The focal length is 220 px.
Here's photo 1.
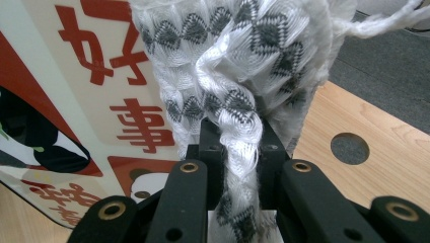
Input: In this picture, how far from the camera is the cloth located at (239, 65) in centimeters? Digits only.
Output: 7.2
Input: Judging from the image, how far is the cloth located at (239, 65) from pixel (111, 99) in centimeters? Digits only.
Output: 8.9
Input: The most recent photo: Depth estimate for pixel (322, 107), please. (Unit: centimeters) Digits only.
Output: 34.9
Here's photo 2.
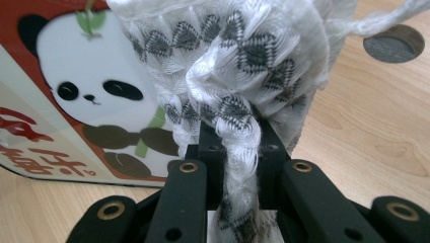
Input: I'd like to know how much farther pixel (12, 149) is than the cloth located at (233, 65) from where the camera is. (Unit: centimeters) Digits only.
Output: 13.4
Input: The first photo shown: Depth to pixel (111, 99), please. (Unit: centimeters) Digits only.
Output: 13.0
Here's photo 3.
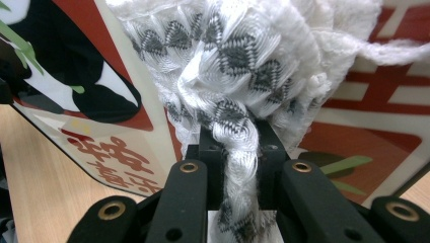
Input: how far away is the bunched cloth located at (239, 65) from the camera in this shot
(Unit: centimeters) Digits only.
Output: 6.9
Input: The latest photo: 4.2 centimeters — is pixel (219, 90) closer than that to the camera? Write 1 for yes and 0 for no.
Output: 0
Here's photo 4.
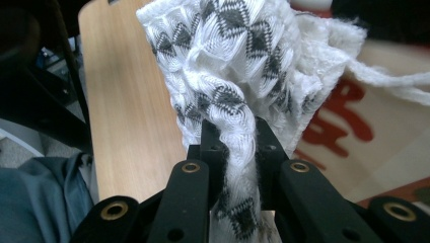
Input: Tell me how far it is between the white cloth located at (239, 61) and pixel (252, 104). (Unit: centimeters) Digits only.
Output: 2.0
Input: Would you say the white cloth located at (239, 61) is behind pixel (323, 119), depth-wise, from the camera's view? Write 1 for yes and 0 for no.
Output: 0
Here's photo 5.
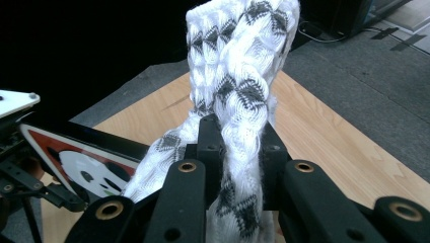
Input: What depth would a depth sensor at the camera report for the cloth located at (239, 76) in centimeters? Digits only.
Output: 8.8
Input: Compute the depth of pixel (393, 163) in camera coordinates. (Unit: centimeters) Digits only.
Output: 35.8
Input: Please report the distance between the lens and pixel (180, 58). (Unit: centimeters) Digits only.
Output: 141.9
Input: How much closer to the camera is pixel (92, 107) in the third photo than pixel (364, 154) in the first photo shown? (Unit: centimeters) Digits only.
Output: 14.4
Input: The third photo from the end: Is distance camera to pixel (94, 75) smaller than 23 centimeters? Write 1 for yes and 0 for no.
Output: 1
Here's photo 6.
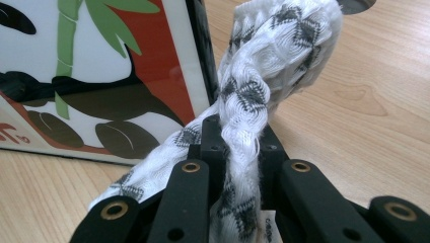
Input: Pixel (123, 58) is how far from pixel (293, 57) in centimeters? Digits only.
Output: 8.5
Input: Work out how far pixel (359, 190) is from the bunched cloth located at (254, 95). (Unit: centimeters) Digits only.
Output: 11.2
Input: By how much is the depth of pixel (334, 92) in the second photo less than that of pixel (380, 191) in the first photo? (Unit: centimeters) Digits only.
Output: 6.6
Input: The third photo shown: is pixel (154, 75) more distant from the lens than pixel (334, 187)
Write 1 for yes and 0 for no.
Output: 1
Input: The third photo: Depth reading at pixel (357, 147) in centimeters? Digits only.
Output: 11.3
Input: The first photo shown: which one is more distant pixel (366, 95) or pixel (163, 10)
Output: pixel (366, 95)
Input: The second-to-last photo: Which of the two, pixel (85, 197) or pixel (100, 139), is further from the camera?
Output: pixel (85, 197)
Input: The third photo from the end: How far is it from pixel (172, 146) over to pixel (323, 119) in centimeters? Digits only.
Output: 15.9
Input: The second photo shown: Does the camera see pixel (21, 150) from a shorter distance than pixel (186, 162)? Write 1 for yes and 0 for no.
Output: 0
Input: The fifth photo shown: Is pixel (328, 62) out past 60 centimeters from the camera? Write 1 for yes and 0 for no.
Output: 1
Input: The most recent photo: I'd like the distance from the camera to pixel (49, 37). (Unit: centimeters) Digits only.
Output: 11.4
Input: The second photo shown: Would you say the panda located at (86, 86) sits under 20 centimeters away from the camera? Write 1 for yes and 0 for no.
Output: 1
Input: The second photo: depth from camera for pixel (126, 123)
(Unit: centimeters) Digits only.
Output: 14.4
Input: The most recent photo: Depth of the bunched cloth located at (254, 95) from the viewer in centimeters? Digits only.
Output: 8.3
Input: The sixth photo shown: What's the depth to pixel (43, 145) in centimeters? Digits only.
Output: 19.2
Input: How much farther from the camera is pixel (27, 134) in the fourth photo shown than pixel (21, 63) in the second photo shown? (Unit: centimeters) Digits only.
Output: 99.9
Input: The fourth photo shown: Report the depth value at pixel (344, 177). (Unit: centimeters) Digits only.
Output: 18.8
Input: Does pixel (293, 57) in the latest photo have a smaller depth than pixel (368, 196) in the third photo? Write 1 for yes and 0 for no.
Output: 1
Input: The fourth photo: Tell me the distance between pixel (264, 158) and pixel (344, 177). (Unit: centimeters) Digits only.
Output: 15.1
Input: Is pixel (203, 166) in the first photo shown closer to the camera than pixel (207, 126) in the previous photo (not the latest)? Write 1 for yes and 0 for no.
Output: 1
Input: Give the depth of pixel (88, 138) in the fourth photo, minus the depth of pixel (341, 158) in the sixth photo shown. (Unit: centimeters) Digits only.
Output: 27.4
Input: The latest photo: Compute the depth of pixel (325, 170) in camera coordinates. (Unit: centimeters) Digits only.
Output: 15.1
